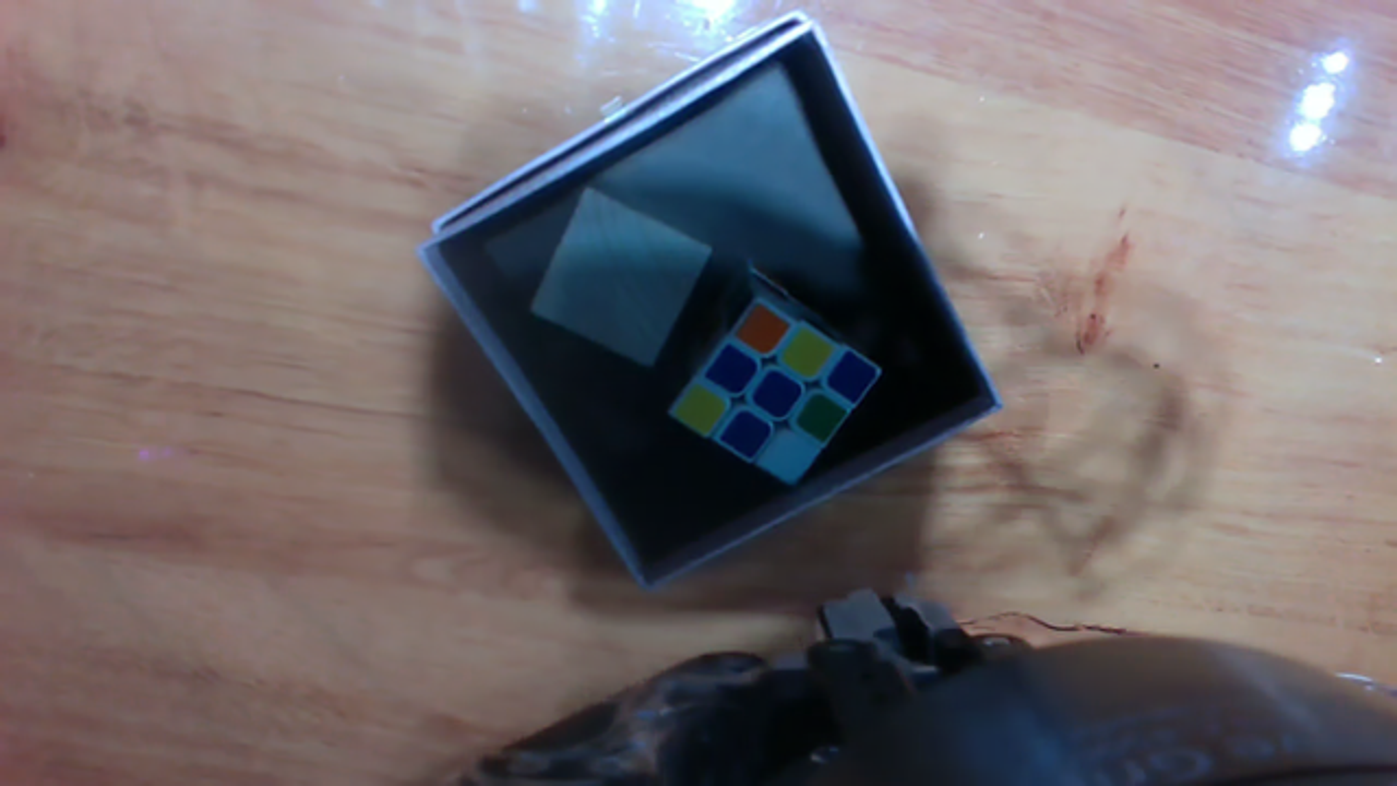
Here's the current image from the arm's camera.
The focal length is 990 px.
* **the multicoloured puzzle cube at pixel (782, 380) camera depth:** 35.0 centimetres
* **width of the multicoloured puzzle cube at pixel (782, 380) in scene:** 5.4 centimetres
